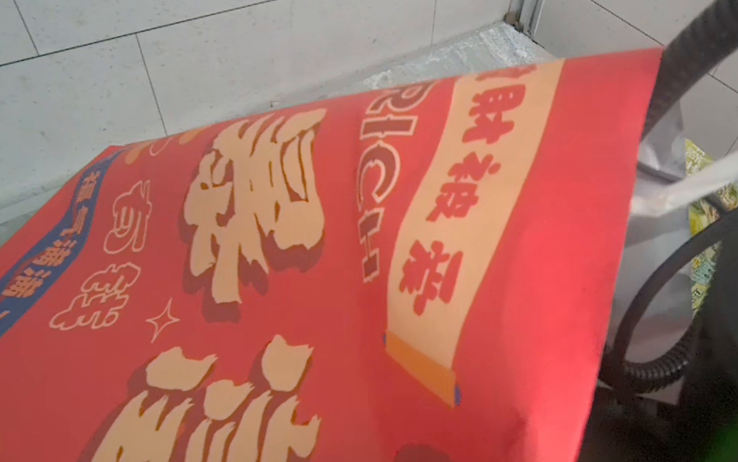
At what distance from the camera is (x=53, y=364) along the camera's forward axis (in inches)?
8.24

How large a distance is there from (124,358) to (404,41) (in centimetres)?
48.7

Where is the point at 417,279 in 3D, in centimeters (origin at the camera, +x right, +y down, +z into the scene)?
(1.1, 1.0, 10.9)

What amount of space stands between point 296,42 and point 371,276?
0.437 meters

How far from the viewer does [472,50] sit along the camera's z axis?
2.062 feet

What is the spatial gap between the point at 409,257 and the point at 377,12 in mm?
493

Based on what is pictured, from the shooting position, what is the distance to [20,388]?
0.693ft

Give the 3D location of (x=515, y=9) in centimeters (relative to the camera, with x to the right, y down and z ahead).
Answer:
(20.1, -27.8, 69.3)

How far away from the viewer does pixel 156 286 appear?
202mm

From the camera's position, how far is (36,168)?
1.490 feet

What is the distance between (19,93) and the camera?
42.2 centimetres

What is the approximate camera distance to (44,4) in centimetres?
40.1

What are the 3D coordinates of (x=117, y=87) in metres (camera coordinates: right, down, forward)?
(-0.176, -0.097, 0.455)

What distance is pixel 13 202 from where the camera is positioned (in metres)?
0.447

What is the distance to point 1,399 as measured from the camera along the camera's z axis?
21.3 centimetres

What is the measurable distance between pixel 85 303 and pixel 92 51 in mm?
269
